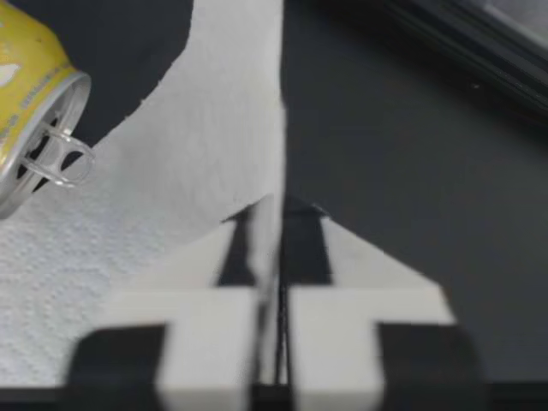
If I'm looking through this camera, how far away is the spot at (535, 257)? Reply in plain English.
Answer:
In this image, the depth of the spot at (535, 257) is roughly 27.2 centimeters.
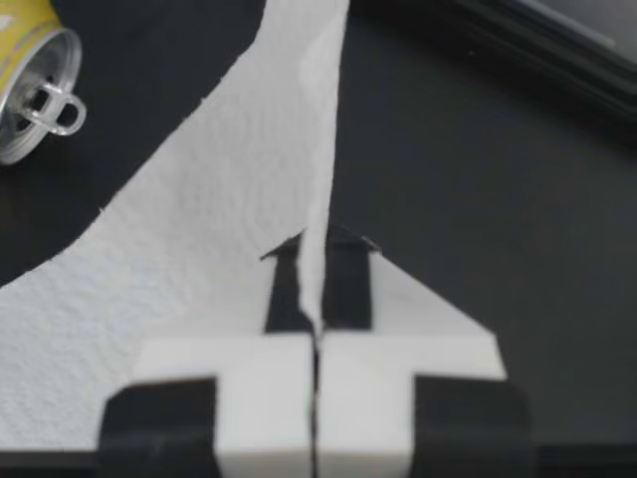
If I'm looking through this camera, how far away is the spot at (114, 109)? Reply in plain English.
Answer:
In this image, the depth of the spot at (114, 109) is roughly 27.3 centimeters.
